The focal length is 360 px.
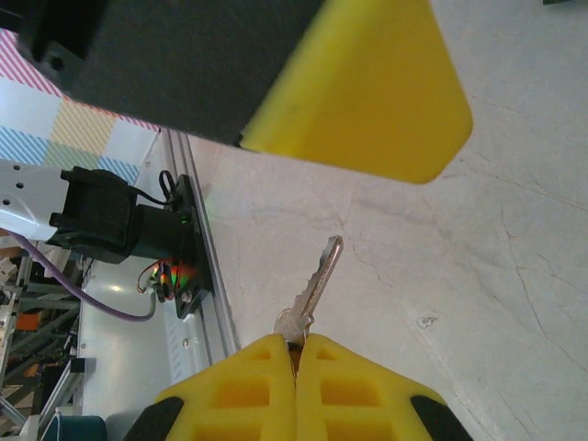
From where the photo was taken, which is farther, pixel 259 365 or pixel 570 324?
pixel 570 324

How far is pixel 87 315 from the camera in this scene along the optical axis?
2.676 feet

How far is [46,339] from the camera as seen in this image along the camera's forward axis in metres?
3.085

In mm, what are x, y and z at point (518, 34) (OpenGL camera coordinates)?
(118, 97, -184)

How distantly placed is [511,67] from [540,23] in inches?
0.89

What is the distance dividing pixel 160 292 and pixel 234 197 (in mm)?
174

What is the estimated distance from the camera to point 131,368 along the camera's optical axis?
521 millimetres

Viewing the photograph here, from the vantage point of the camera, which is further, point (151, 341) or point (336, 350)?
point (151, 341)

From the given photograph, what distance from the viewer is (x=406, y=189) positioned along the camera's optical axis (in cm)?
21.8

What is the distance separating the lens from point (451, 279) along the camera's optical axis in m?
0.184

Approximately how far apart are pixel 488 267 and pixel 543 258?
0.076 feet

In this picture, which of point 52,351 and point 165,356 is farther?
point 52,351

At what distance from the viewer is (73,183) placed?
358 mm

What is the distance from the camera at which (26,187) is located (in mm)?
328

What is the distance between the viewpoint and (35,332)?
9.947ft

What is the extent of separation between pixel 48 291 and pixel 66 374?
9.392 ft

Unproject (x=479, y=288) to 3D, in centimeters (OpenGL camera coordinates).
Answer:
(9.1, -3.2, -17.3)
